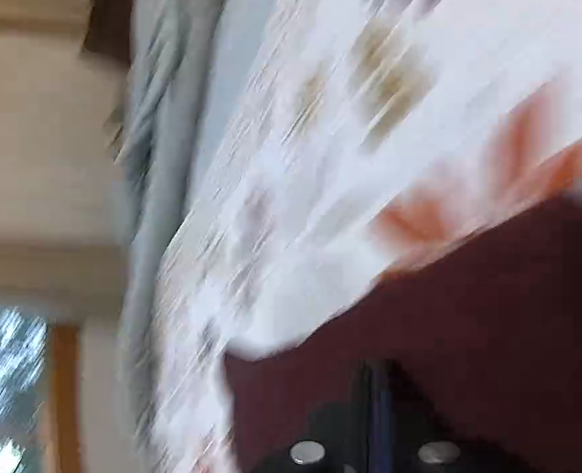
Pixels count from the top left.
depth separation pixel (215, 182) to pixel (42, 101): 1361 mm
camera range to the bedspread at (503, 36): 146 mm
sensor-to-pixel (391, 241) distance: 216 mm
depth at pixel (415, 79): 205 mm
pixel (167, 95) camera distance: 1100 mm
distance from camera to pixel (136, 201): 1363 mm
